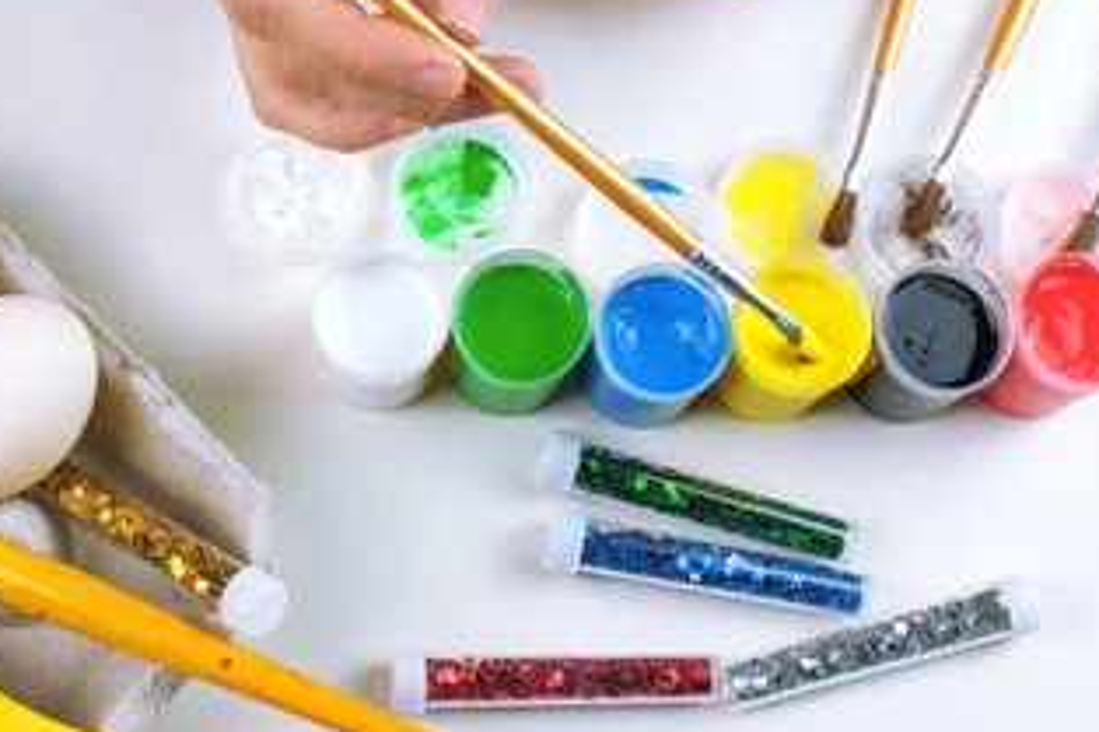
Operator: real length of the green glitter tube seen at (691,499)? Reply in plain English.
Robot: 0.08 metres or so.
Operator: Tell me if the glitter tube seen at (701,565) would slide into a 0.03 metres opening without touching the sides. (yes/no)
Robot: Yes
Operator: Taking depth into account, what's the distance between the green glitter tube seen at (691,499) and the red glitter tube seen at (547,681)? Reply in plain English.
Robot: I get 0.06 metres.
